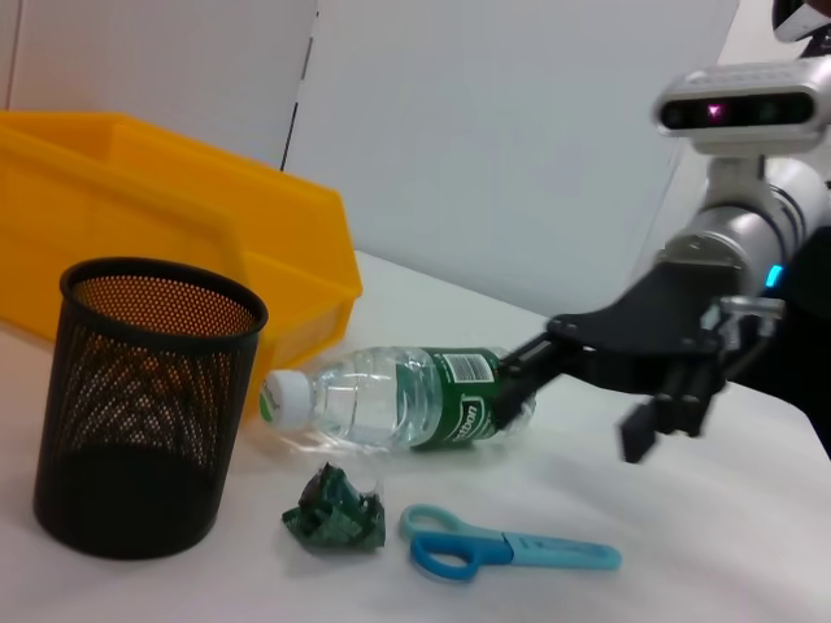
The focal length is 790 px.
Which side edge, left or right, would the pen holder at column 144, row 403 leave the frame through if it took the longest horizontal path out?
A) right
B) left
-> A
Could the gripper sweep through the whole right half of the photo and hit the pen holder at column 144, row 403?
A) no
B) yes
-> A
